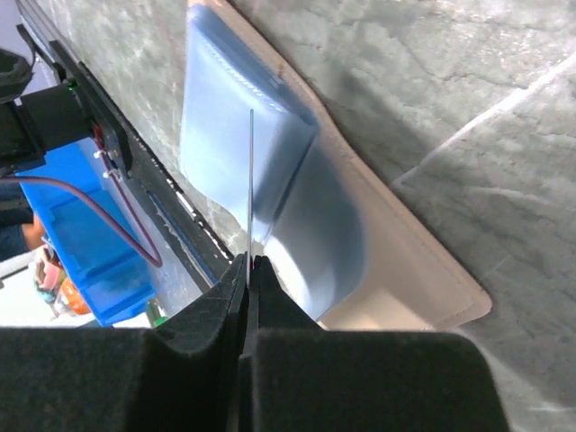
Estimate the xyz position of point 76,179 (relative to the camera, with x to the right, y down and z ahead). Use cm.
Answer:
(-36.0, -6.2, 64.1)

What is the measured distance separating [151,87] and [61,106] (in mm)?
205

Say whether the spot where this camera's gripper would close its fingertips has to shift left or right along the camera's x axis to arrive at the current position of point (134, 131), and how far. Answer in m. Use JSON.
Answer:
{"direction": "left", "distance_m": 0.129}

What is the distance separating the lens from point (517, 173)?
0.091 m

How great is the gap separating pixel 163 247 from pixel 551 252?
424 millimetres

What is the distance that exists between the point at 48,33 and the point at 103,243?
301 millimetres

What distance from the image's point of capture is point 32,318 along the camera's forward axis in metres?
2.864

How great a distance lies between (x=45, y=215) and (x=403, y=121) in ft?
2.105

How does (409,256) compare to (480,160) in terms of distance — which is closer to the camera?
(480,160)

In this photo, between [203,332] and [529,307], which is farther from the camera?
[529,307]

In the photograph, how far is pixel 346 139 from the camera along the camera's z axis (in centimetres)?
13.1

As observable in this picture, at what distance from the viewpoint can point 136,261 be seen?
2.039 ft

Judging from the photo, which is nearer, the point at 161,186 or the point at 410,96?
the point at 410,96

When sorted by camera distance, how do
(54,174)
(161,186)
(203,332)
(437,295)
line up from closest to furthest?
(203,332)
(437,295)
(161,186)
(54,174)

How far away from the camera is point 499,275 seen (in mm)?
107

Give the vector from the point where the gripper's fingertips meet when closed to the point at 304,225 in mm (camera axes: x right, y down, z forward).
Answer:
(20, -14, 16)

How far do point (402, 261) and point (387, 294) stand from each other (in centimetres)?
2.0

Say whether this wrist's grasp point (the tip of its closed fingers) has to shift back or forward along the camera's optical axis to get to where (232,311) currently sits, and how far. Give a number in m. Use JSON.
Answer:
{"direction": "back", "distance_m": 0.060}

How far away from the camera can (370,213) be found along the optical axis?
5.16 inches

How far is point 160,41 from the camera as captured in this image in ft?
0.711

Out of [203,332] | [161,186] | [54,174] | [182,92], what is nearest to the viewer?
[203,332]

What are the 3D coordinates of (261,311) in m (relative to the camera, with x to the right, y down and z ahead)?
(-0.006, 0.022, 0.090)

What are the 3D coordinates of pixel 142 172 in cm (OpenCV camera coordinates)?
(-14.8, -4.4, 38.8)

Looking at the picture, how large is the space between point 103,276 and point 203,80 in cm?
52.9

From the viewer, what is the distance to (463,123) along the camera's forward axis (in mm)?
96

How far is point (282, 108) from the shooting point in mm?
132

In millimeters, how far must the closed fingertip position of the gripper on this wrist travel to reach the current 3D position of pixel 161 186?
238
